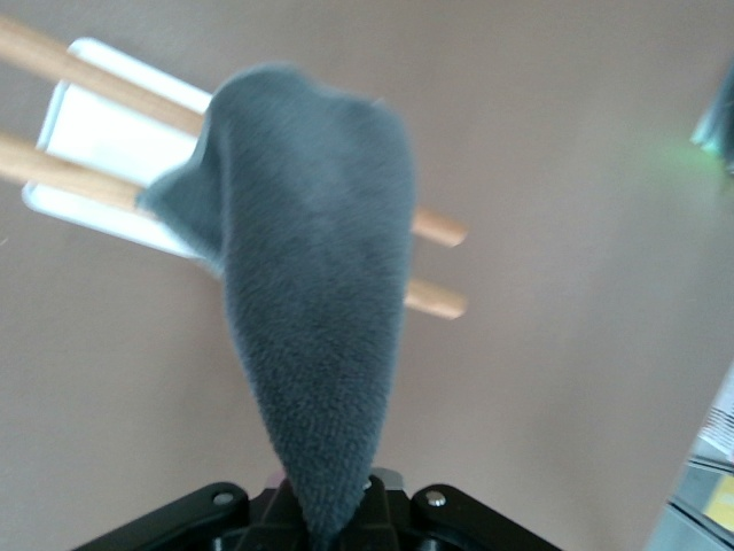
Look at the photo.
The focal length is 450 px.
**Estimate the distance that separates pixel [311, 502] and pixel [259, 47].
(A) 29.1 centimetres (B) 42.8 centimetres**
A

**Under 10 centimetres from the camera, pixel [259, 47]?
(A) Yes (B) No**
B

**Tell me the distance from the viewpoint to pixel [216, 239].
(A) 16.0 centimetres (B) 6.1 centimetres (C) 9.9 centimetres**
A

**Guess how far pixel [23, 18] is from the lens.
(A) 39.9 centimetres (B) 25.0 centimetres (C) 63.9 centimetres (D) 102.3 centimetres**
B

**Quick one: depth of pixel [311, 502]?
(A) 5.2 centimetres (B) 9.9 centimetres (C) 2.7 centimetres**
B

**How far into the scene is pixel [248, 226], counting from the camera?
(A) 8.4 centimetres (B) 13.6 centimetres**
B

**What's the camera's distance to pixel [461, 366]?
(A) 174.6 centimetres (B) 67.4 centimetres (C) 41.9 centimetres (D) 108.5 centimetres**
C

